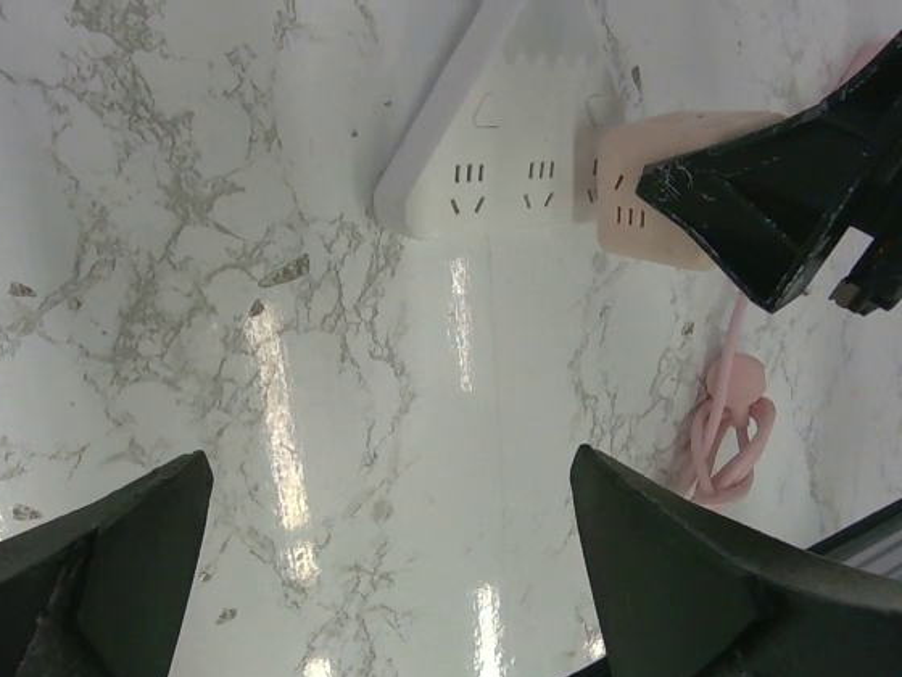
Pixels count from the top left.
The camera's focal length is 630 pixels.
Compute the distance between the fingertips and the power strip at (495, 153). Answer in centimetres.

19.0 centimetres

